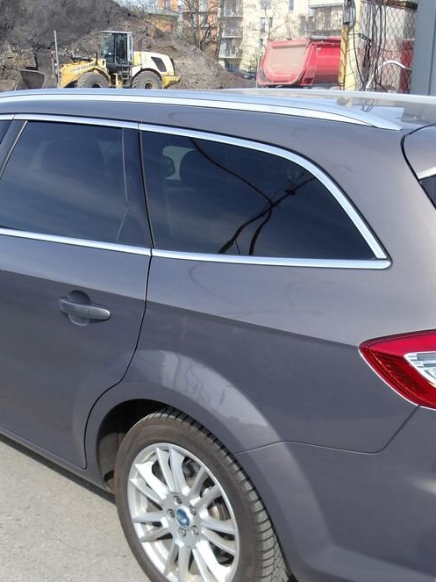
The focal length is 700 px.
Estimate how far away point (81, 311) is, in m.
2.063
